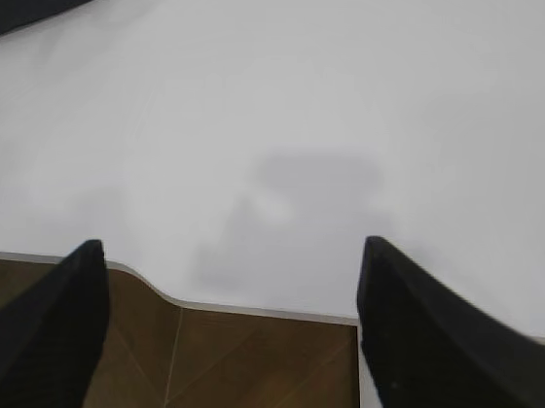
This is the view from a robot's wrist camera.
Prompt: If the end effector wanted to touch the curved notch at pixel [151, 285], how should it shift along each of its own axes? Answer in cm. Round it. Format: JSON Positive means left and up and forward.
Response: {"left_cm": 6, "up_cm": -15, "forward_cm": 19}

